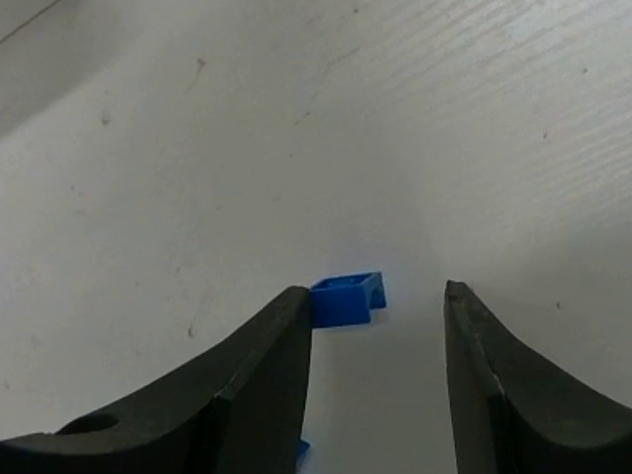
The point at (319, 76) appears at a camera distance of 0.163 metres.
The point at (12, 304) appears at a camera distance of 0.206 metres.
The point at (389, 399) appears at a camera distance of 0.169 metres.
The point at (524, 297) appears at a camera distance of 0.153 metres.
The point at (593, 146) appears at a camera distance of 0.142 metres.
